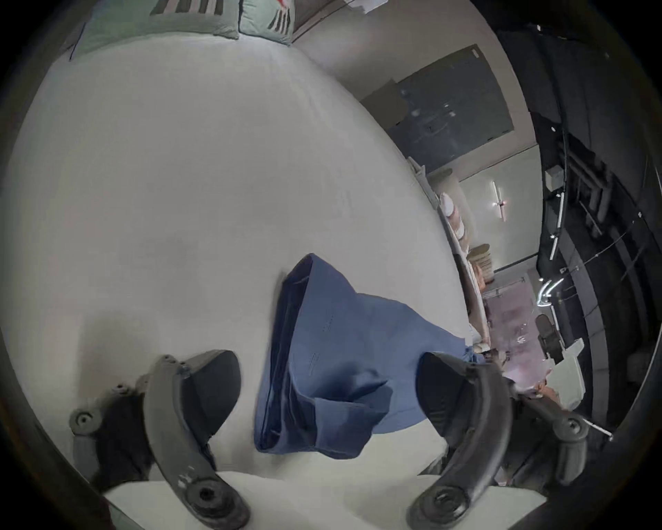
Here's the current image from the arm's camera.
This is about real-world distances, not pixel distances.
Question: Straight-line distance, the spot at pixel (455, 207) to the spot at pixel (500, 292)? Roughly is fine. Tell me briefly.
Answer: Roughly 207 inches in a straight line.

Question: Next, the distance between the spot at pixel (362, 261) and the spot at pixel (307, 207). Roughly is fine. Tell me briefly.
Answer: Best guess: 3 inches.

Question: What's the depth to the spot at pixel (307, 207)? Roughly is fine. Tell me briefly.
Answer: Around 7 inches.

